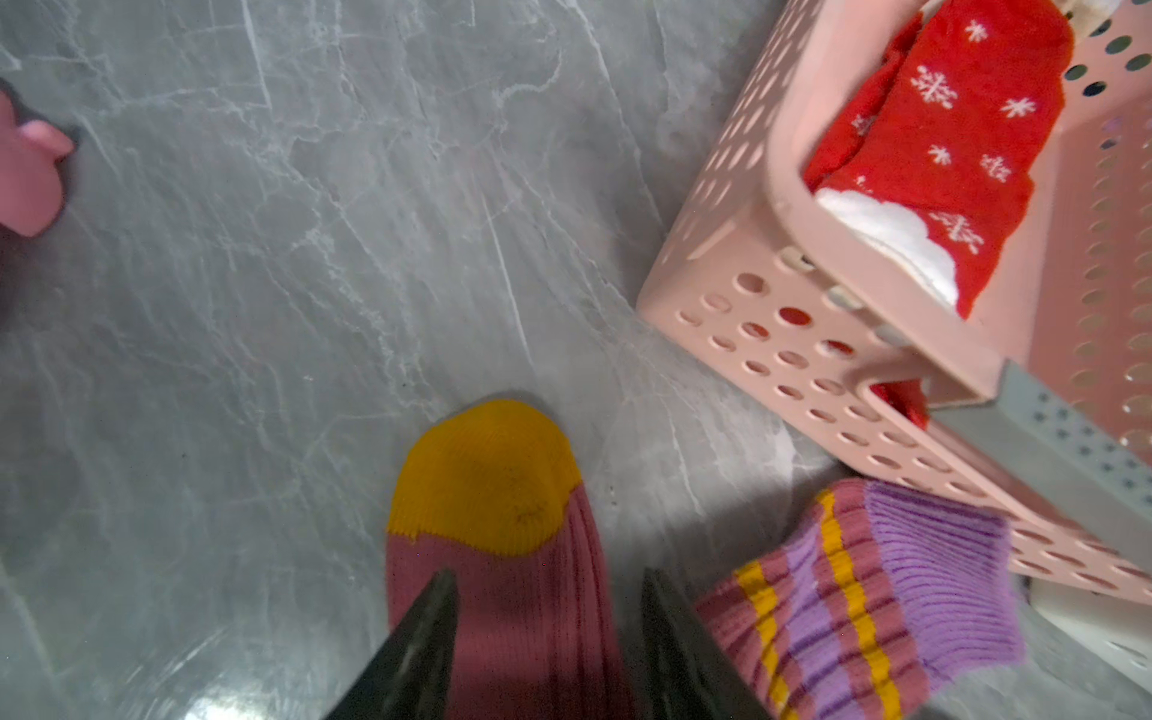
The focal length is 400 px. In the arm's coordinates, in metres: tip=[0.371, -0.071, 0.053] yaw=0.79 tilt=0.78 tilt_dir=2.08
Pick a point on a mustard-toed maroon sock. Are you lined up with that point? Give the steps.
Mustard-toed maroon sock: at (492, 493)
Going straight down, the gripper lands at: (533, 567)
Offset right in the image ≈ -0.014 m
Offset up in the image ≈ 0.020 m
Image right, in the arm's axes = (cos(yaw), sin(yaw)) = (cos(0.79), sin(0.79)) = (0.704, 0.710)
Image up, in the arm's axes = (-sin(yaw), cos(yaw)) = (-0.710, 0.704)
Move = offset right · image right + offset up · image up = -0.014 · (0.704, 0.710) + 0.020 · (-0.710, 0.704) = (-0.024, 0.004) m
Goal = tip + move = (0.371, -0.071) + (-0.024, 0.004) = (0.347, -0.067) m
Length of the move = √((-0.024)² + 0.004²) = 0.024 m
Lined up (within 0.02 m)? 0.024 ≥ 0.02, so no
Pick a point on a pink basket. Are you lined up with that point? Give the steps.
Pink basket: at (780, 348)
Going straight down, the gripper lands at: (533, 567)
Offset right in the image ≈ 0.067 m
Offset up in the image ≈ 0.060 m
Image right, in the arm's axes = (cos(yaw), sin(yaw)) = (cos(0.79), sin(0.79)) = (0.704, 0.710)
Image up, in the arm's axes = (-sin(yaw), cos(yaw)) = (-0.710, 0.704)
Move = offset right · image right + offset up · image up = 0.067 · (0.704, 0.710) + 0.060 · (-0.710, 0.704) = (0.005, 0.090) m
Goal = tip + move = (0.371, -0.071) + (0.005, 0.090) = (0.376, 0.019) m
Length of the move = √(0.005² + 0.090²) = 0.090 m
Lined up (within 0.02 m)? 0.090 ≥ 0.02, so no
